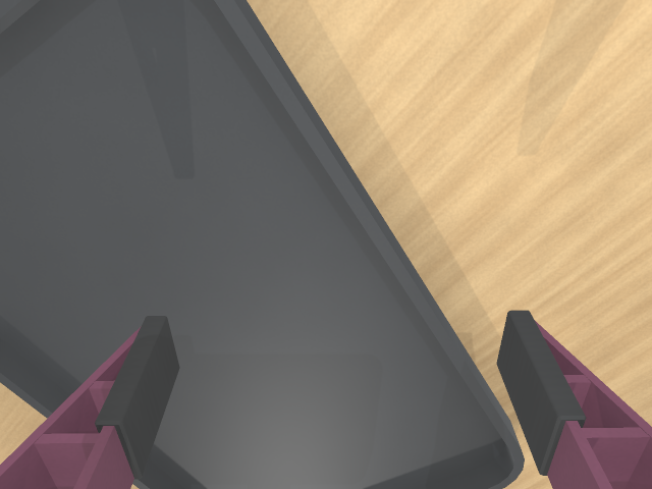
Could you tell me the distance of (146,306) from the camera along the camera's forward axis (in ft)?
0.523

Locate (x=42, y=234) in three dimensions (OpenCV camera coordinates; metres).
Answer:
(-0.084, -0.003, 0.146)

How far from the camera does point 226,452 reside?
19.6 cm

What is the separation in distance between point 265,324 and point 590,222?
0.104 m

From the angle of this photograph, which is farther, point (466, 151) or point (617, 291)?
point (617, 291)

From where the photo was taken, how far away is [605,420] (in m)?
0.103

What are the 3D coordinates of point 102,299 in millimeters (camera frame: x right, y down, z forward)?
(-71, 17, 158)

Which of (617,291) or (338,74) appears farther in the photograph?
(617,291)

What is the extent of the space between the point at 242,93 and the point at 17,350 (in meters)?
0.122

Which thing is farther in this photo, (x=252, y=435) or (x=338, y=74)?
(x=252, y=435)

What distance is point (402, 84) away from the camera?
126 millimetres

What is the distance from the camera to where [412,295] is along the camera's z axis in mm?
144

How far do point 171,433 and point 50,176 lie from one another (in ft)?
0.352

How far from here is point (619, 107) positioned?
128 mm

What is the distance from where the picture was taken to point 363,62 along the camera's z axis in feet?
0.405

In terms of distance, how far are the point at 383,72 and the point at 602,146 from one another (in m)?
0.063

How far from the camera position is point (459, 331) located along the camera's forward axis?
16.7cm

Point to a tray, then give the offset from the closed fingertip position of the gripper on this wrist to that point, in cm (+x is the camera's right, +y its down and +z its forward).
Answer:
(222, 250), offset (-3.4, -2.3, 1.9)
